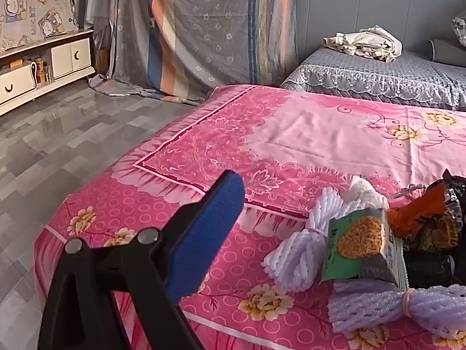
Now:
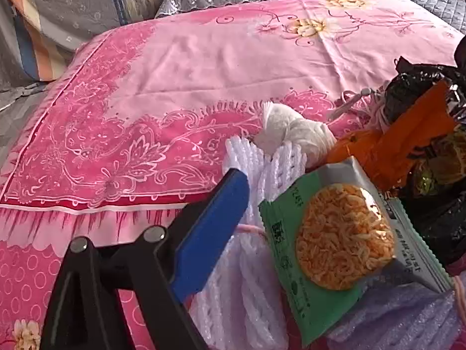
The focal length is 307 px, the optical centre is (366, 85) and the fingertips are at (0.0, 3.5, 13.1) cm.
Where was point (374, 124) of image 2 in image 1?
[410, 202]
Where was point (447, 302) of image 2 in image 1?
[398, 293]
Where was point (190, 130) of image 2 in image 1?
[300, 177]
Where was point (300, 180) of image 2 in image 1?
[355, 212]
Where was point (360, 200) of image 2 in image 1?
[377, 226]
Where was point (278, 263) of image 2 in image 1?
[327, 246]
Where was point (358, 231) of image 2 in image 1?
[370, 236]
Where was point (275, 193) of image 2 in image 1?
[340, 217]
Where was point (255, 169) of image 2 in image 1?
[335, 208]
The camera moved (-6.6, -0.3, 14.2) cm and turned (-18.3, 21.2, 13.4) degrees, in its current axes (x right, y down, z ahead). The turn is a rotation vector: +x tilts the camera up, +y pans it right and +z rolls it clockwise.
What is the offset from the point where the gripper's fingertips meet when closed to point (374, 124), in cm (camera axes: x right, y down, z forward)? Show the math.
Match in image 1: (410, 202)
Lens distortion: too large to triangulate
Depth ≈ 27.3 cm
Right of the camera = (x − centre x) × depth ÷ focal length = (374 − 366) × 27.3 ÷ 307 = 0.7 cm
Down from the camera = (y − centre y) × depth ÷ focal length = (124 − 85) × 27.3 ÷ 307 = 3.5 cm
Offset = (right, down, depth) − fingertips = (0.7, 3.5, 27.3) − (0.0, 3.5, 13.1) = (0.7, 0.0, 14.2) cm
If I closed now, would that point be between the fingertips? no
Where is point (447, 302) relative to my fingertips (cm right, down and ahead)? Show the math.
Match in image 1: (398, 293)
Lens distortion: noticeable, but triangulation still works here
Without the rotation = (398, 293) rotated by (18.3, -21.2, -13.4) degrees = (317, 174)
Shift in x = 317 − 447 = -130 px
Pixels from centre = 317 − 366 = -49 px
Depth = (focal length × move right − pixels from centre × move ahead) ÷ shift = (307 × (-6.6) − (-49) × 14.2) ÷ (-130) = (-2026.2 − (-695.8)) ÷ (-130) = -1330.4 ÷ (-130) = 10.2 cm
Right of the camera ≈ 3.4 cm
Down from the camera ≈ 9.1 cm
Offset = (right, down, depth) − fingertips = (3.4, 9.1, 10.2) − (0.0, 3.5, 13.1) = (3.4, 5.6, -2.9) cm
If I closed now, would that point be between the fingertips? no
